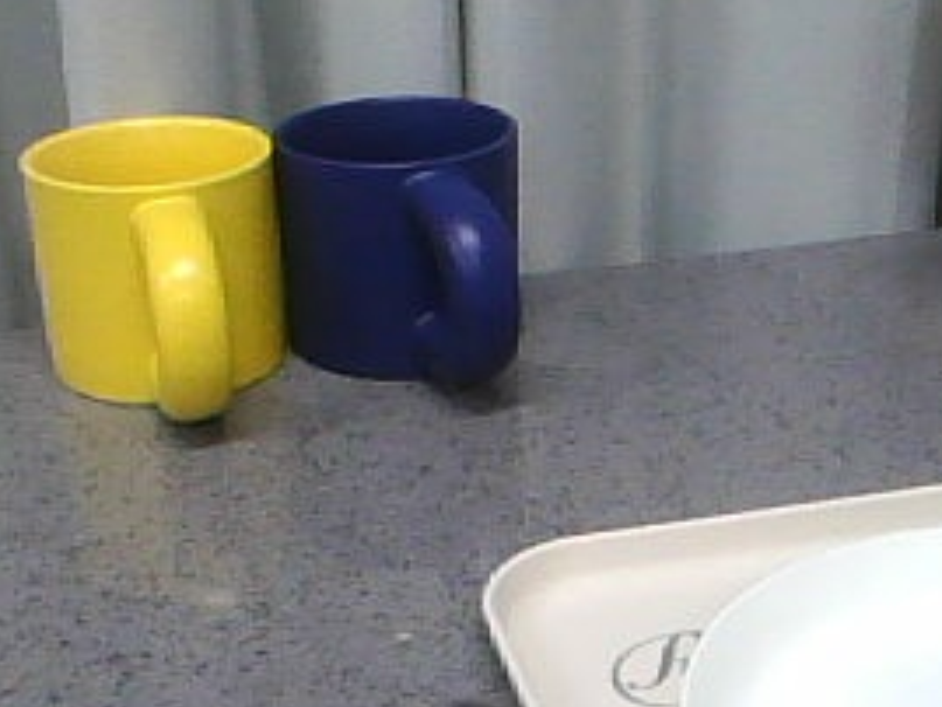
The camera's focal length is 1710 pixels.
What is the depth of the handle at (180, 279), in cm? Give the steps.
True span ≈ 7.4 cm
Opposite edges: (169, 196), (200, 418)
Apparent span = √((200 − 169)² + (418 − 196)²) = 224 px
Depth = focal length × true span ÷ apparent span = 1710 × 7.4 ÷ 224 = 56.5 cm
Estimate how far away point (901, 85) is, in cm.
70.2
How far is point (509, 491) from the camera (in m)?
0.541
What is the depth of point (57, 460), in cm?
57.5
